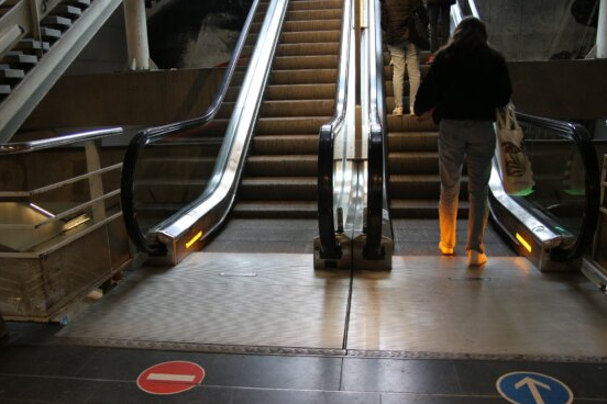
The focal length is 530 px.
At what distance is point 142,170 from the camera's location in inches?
154

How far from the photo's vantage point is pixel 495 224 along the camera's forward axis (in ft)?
15.1

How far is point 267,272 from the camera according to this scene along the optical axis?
3609mm

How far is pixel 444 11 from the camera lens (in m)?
5.96

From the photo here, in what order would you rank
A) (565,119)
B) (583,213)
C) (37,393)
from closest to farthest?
(37,393) < (583,213) < (565,119)

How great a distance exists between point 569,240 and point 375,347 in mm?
1671

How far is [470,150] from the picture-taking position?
346 centimetres

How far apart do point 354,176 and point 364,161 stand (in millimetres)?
154

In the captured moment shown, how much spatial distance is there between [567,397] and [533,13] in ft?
33.6

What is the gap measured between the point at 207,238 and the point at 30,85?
3062 millimetres

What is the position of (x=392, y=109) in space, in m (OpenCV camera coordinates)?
(1.05, -1.10, 6.32)

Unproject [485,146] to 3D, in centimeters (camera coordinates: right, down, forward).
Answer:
(116, -35, 341)

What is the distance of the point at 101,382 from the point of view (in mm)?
2356

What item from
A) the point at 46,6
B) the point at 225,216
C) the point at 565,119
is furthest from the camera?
the point at 565,119

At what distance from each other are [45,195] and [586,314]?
5.80m

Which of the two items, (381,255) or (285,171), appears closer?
(381,255)

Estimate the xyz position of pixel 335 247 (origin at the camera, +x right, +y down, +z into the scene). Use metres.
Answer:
(0.22, 0.31, 3.63)

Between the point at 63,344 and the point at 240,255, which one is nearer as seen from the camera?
the point at 63,344

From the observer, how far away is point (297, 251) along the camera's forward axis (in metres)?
4.16

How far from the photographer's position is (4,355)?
2.63 meters

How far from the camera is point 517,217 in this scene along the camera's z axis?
4079mm

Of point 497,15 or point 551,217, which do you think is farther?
point 497,15

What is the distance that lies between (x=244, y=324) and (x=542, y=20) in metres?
10.2
